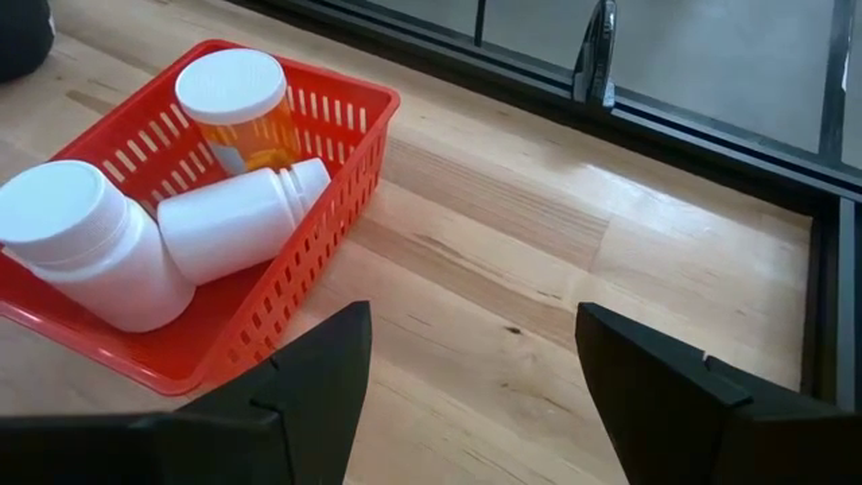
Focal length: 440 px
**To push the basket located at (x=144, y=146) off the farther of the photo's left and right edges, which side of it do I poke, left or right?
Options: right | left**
left

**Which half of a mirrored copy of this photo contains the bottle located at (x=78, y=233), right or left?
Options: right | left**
right

